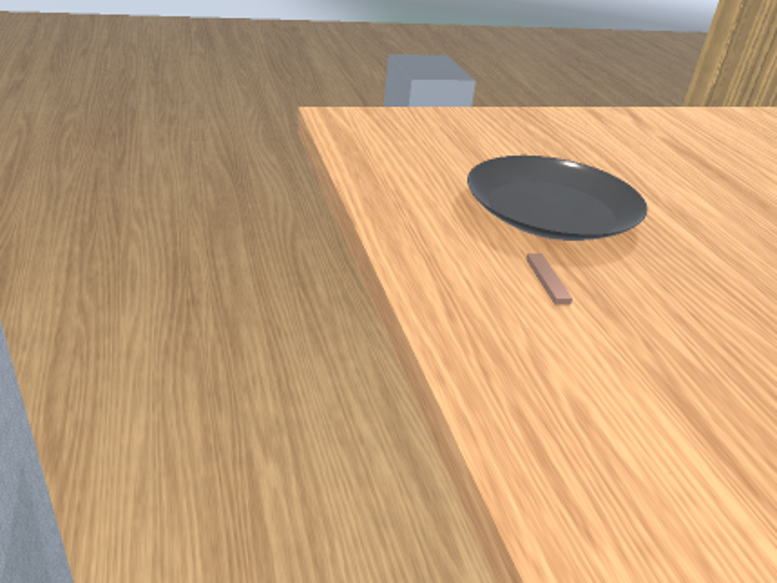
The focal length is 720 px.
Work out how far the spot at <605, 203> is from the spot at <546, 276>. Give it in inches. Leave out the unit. 6.0
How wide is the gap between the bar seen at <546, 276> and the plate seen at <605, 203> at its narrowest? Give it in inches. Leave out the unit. 0.7
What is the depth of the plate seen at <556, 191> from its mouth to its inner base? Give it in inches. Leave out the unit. 0.6
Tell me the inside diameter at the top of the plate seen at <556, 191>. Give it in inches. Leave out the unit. 5.7
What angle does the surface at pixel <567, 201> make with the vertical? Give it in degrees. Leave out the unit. 90
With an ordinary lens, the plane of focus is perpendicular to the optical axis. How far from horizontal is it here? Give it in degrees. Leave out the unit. 57
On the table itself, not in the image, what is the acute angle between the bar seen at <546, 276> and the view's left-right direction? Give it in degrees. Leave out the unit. 80
